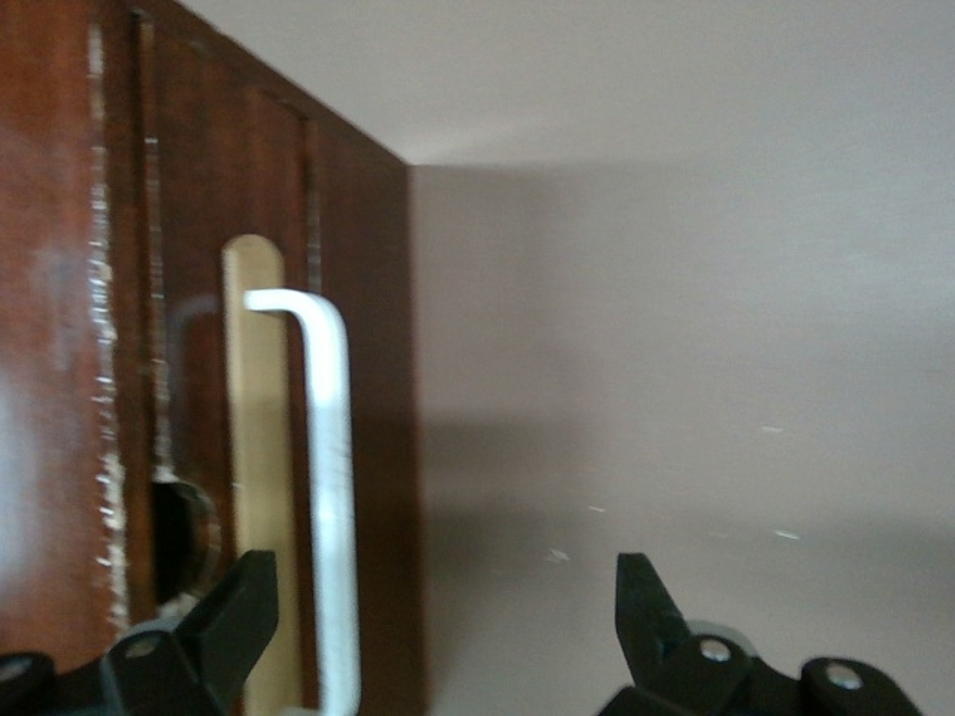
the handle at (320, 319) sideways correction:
left: 4.4 centimetres
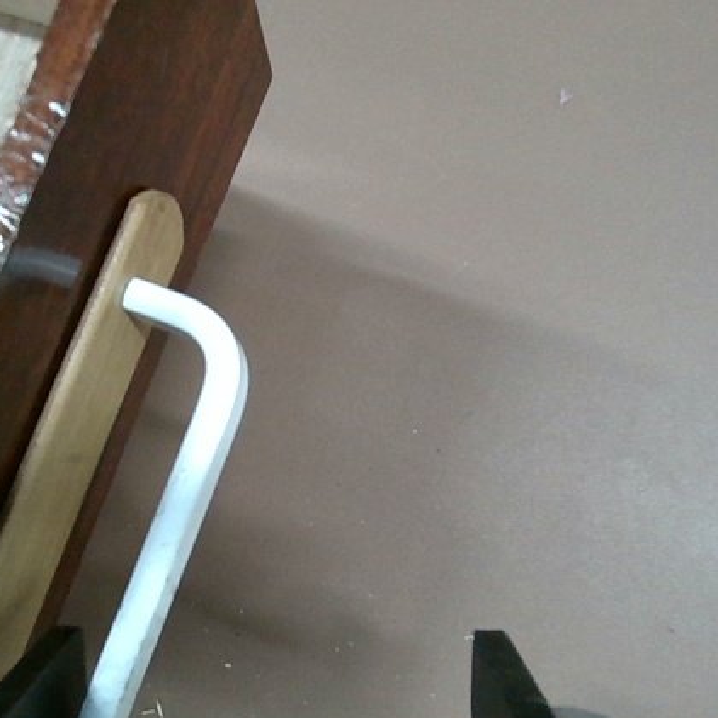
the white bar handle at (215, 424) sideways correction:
left: 1.1 centimetres
